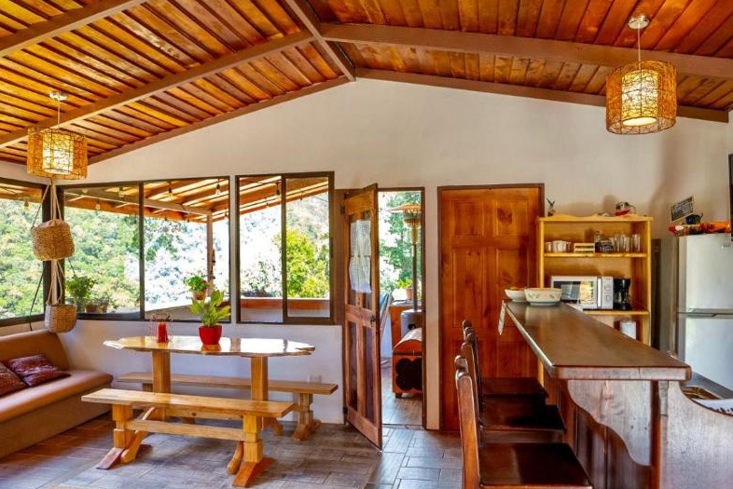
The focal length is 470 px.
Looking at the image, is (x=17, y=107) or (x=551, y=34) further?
(x=17, y=107)

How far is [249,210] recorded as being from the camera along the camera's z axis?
4.88m

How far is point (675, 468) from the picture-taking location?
3.58 feet

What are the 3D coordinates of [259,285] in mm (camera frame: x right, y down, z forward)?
(-1067, 422, 4815)

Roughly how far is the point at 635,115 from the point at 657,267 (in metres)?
1.83

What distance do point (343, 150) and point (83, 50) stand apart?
2124mm

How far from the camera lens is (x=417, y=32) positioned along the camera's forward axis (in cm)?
334

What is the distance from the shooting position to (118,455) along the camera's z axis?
372cm

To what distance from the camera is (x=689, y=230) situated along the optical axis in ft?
11.0

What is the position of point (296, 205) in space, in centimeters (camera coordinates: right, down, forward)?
(-69, -39, 477)

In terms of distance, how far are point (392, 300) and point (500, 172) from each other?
4036mm

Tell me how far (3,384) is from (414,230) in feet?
16.6

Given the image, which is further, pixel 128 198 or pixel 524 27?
pixel 128 198

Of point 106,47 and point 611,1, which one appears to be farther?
point 106,47

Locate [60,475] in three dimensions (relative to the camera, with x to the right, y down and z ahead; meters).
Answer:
(-2.24, 1.71, 3.55)

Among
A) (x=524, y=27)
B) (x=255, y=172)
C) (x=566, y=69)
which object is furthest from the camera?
(x=255, y=172)

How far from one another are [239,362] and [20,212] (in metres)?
2.84

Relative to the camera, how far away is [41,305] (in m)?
5.40

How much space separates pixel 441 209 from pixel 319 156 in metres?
1.33

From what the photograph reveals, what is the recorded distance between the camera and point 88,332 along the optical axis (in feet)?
17.4

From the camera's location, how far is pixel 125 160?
17.4ft

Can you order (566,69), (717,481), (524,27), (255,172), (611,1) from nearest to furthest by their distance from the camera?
(717,481) < (611,1) < (524,27) < (566,69) < (255,172)

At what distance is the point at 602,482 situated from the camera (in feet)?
5.58
